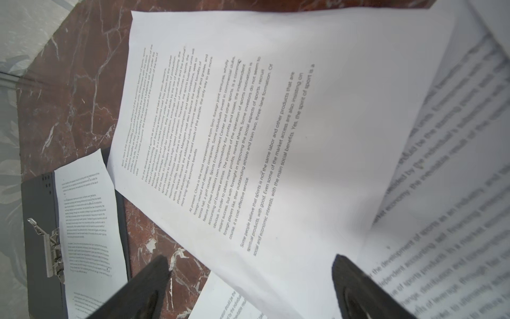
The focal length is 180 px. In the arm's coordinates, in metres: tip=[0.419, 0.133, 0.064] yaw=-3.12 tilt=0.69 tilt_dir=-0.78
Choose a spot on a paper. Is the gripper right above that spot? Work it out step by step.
Paper: pixel (270, 106)
Going straight down, the gripper lands at: (279, 230)
Error right in the picture ≈ -0.007 m
Error up in the picture ≈ 0.090 m
Picture right, in the arm's axes = (cos(yaw), sin(yaw)) = (cos(-3.12), sin(-3.12)) = (-1.000, -0.022)
Picture up, in the arm's axes = (-sin(yaw), cos(yaw)) = (0.022, -1.000)
Move = error right · picture right + error up · picture up = -0.007 · (-1.000, -0.022) + 0.090 · (0.022, -1.000) = (0.009, -0.090) m
New position = tip + move = (0.419, 0.133) + (0.009, -0.090) = (0.428, 0.043) m
Length of the move = √(0.009² + (-0.090)²) = 0.090 m
Lined up (within 0.02 m)? 0.090 ≥ 0.02, so no
